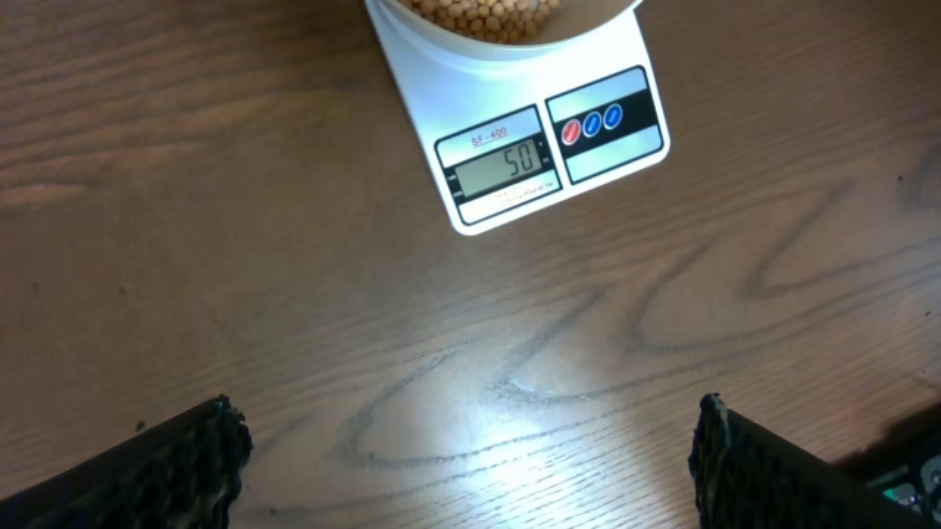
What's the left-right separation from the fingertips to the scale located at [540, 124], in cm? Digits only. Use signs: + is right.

+4.0

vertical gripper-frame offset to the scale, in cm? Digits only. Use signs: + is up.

+2.1

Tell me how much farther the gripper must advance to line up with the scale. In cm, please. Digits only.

22.9

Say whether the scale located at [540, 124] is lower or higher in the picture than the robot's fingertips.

higher

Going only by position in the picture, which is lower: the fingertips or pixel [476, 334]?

the fingertips

